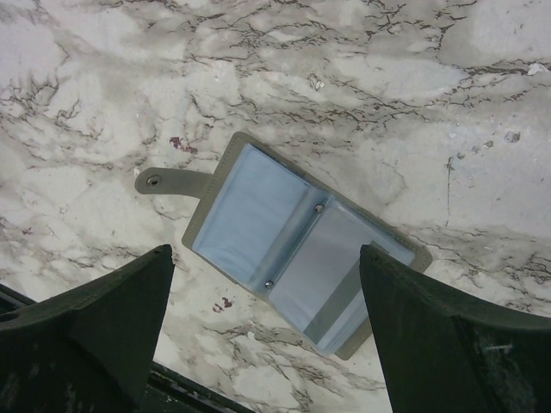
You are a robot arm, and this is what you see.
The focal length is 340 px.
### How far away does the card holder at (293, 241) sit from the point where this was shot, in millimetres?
Looks like 238 millimetres.

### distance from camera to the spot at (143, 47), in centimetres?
It's roughly 25.2 centimetres from the lens.

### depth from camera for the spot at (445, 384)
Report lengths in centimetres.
The spot at (445, 384) sits about 7.3 centimetres away.

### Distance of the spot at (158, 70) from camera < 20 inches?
yes

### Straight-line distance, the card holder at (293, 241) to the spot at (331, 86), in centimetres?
Around 10.7 centimetres, point to point.

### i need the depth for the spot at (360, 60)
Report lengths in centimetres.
Depth: 21.0 centimetres.

